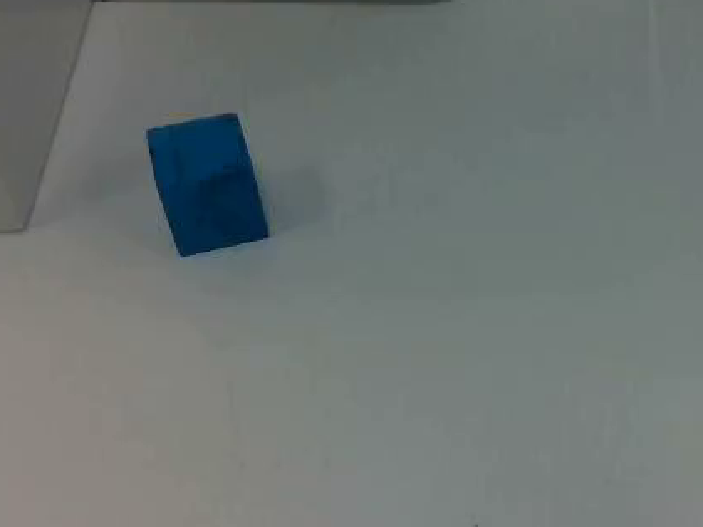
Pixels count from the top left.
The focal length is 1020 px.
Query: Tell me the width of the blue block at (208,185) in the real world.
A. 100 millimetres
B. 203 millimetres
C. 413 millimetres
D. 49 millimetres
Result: D
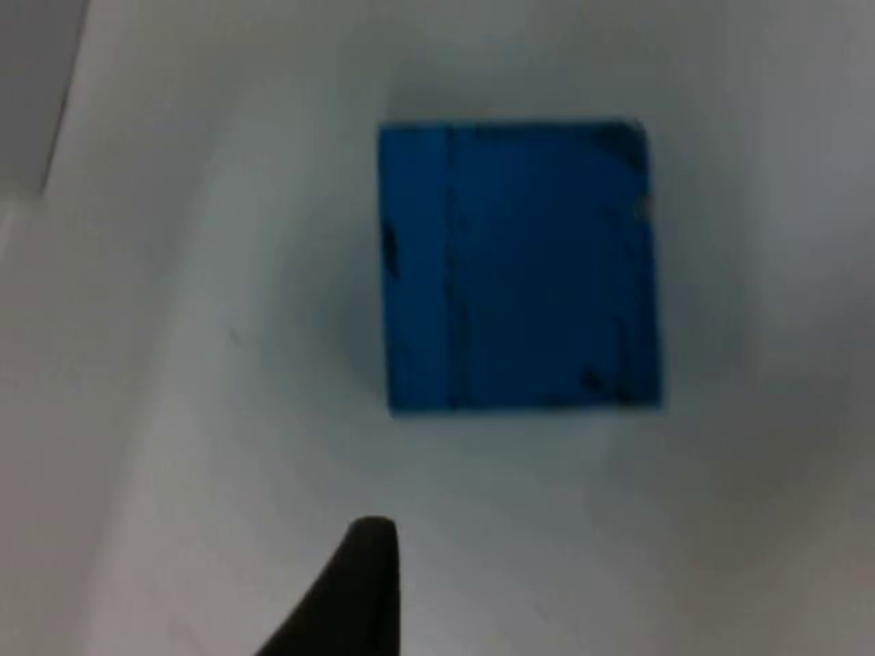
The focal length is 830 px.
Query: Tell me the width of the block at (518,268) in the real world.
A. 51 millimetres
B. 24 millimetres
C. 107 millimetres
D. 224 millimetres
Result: A
